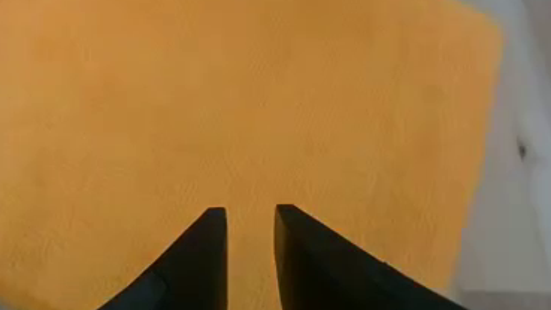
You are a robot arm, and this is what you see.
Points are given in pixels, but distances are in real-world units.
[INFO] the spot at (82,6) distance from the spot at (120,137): 5.5 cm
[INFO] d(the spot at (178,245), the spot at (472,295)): 11.2 cm
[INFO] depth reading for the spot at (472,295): 15.9 cm
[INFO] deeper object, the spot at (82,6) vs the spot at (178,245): the spot at (82,6)
